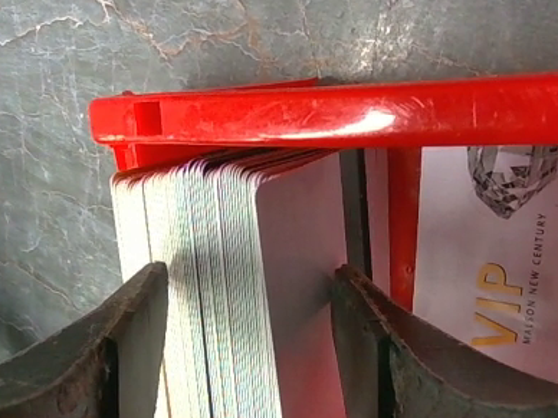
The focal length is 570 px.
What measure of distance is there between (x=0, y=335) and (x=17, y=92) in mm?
134

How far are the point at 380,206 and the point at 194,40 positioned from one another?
0.09 metres

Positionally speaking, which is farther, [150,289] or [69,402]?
[150,289]

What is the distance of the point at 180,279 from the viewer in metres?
0.15

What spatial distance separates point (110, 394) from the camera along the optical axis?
0.09 metres

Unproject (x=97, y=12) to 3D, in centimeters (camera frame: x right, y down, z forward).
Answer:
(-7.0, -7.6, 21.4)

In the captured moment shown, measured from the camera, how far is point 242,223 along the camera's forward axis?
131 millimetres

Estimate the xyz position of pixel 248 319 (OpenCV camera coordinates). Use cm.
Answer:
(-0.8, 2.7, 13.8)

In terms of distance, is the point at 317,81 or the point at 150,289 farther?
the point at 317,81

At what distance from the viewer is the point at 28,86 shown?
0.24 meters

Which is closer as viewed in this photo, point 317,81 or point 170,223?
point 170,223

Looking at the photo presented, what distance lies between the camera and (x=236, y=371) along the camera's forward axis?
0.14 m

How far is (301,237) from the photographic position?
13.7cm

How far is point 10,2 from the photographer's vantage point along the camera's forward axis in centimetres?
23.3

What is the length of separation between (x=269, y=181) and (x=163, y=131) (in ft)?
0.09

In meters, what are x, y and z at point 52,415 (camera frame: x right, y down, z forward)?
(-0.025, 0.023, 0.061)

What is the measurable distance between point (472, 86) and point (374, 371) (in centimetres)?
4.7

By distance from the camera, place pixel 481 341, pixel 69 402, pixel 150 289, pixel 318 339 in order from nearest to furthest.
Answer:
1. pixel 69 402
2. pixel 150 289
3. pixel 318 339
4. pixel 481 341

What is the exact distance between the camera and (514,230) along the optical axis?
158 millimetres

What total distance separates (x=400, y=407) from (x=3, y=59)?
235mm

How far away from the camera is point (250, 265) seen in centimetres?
13.3

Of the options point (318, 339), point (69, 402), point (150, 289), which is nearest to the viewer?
point (69, 402)
